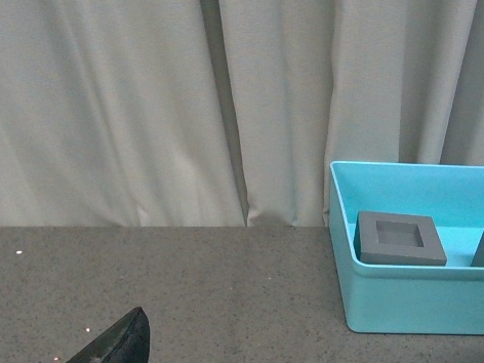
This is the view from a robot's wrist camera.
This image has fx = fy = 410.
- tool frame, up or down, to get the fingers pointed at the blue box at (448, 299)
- Move the gripper down.
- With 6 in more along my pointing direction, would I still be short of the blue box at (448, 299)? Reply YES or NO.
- YES.
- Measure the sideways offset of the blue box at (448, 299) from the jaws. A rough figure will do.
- Estimate: 16 cm to the right.
